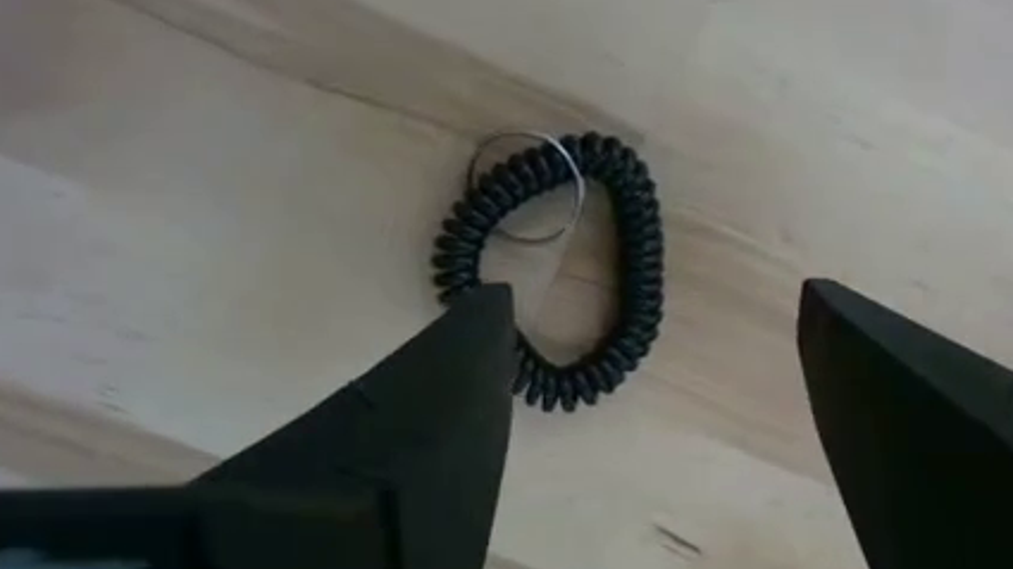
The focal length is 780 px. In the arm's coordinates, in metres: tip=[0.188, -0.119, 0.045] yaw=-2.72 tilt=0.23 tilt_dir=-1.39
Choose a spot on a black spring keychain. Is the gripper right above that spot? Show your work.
Black spring keychain: pixel (551, 265)
Spot straight below the gripper: (636, 244)
Offset right in the image ≈ -0.018 m
Offset up in the image ≈ -0.005 m
Image right, in the arm's axes = (cos(yaw), sin(yaw)) = (cos(-2.72), sin(-2.72)) = (-0.912, -0.409)
Image up, in the arm's axes = (-sin(yaw), cos(yaw)) = (0.409, -0.912)
Move = offset right × image right + offset up × image up = -0.018 × (-0.912, -0.409) + (-0.005) × (0.409, -0.912) = (0.014, 0.012) m
Target = tip + move = (0.188, -0.119) + (0.014, 0.012) = (0.202, -0.107) m
Length of the move = √(0.014² + 0.012²) = 0.018 m
Lined up (within 0.02 m)? 0.018 < 0.02, so yes
